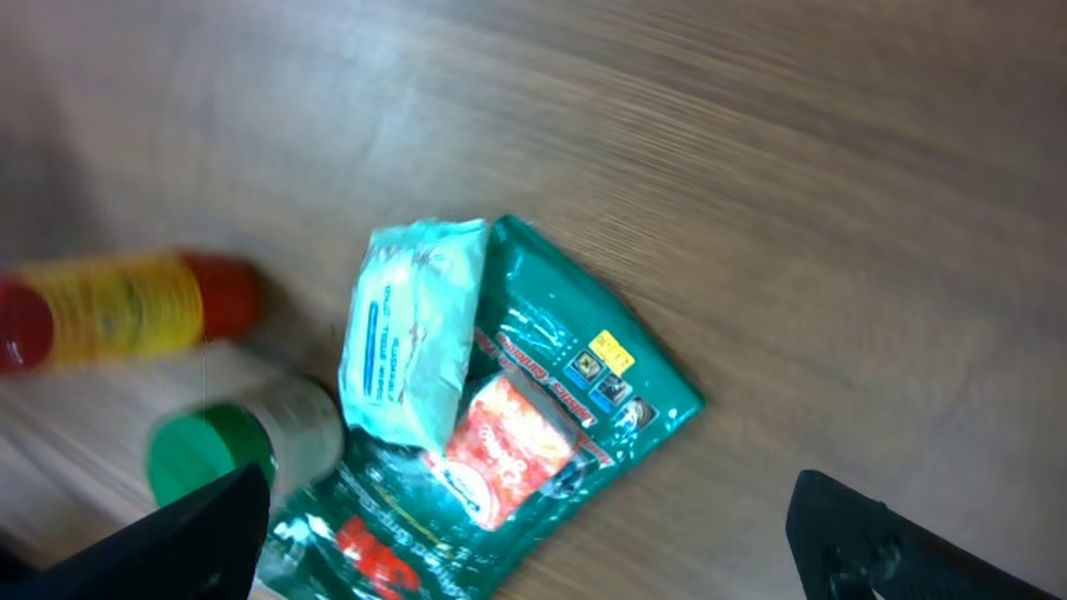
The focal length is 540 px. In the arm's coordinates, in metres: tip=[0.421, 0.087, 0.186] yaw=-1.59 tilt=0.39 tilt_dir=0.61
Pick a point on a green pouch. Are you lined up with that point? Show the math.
Green pouch: at (375, 535)
Where the gripper would land: (614, 328)
Offset right in the image ≈ -0.141 m
Offset up in the image ≈ -0.135 m
Image right, in the arm's axes = (cos(yaw), sin(yaw)) = (cos(-1.59), sin(-1.59)) = (-0.019, -1.000)
Image up, in the arm's axes = (-sin(yaw), cos(yaw)) = (1.000, -0.019)
Move = offset right × image right + offset up × image up = -0.141 × (-0.019, -1.000) + (-0.135) × (1.000, -0.019) = (-0.132, 0.144) m
New position = tip + move = (0.421, 0.087) + (-0.132, 0.144) = (0.289, 0.231) m
Distance to move = √((-0.132)² + 0.144²) = 0.195 m
Lined up (within 0.02 m)? 0.195 ≥ 0.02, so no
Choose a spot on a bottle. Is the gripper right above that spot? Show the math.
Bottle: at (94, 309)
Where the gripper would land: (614, 328)
Offset right in the image ≈ -0.229 m
Offset up in the image ≈ 0.012 m
Image right, in the arm's axes = (cos(yaw), sin(yaw)) = (cos(-1.59), sin(-1.59)) = (-0.019, -1.000)
Image up, in the arm's axes = (-sin(yaw), cos(yaw)) = (1.000, -0.019)
Move = offset right × image right + offset up × image up = -0.229 × (-0.019, -1.000) + 0.012 × (1.000, -0.019) = (0.016, 0.229) m
New position = tip + move = (0.421, 0.087) + (0.016, 0.229) = (0.437, 0.316) m
Distance to move = √(0.016² + 0.229²) = 0.230 m
Lined up (within 0.02 m)? 0.230 ≥ 0.02, so no
